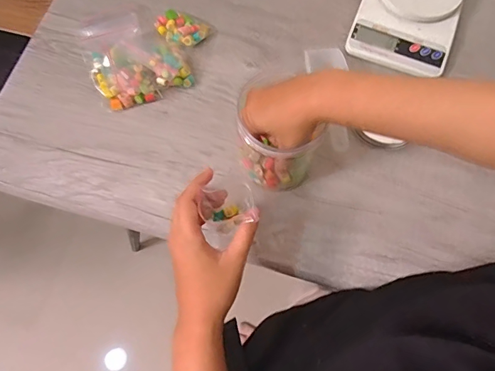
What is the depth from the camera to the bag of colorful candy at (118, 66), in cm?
53.2
